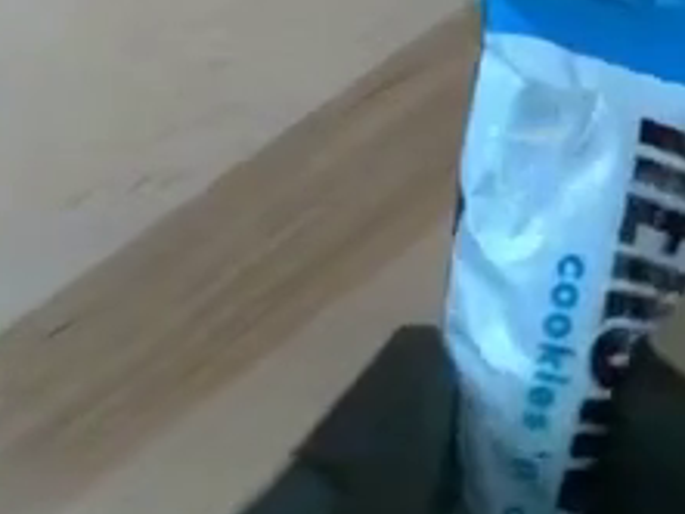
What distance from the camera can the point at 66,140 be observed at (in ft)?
0.32

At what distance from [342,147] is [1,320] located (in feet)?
0.12

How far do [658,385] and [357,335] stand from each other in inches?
1.14

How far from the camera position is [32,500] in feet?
0.34

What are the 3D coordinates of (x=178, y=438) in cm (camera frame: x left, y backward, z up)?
(1.6, -10.2, -1.8)

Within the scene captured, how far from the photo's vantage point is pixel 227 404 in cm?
10.1

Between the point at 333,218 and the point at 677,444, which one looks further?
the point at 333,218

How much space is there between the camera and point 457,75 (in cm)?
9.4

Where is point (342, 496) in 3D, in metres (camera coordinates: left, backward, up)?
(0.000, -0.070, -0.016)

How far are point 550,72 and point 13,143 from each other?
5.1cm

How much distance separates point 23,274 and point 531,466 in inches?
2.01

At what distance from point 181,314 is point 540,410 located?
3.7 cm

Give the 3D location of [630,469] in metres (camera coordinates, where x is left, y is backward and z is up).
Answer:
(-0.024, -0.083, -0.018)

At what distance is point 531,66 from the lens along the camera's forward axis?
2.95 inches

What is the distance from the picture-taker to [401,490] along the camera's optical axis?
70mm

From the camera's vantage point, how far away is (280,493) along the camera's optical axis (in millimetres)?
71

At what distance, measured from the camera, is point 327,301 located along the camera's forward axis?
98 mm

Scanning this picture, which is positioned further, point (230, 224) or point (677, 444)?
point (230, 224)

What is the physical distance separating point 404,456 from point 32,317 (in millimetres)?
43

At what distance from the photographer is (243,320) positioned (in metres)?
0.10
